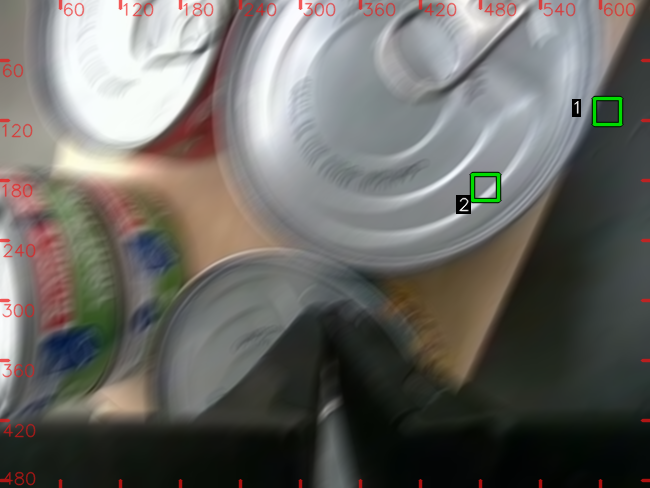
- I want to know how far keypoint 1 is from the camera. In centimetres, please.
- 23.6 cm
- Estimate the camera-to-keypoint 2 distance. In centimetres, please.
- 9.3 cm
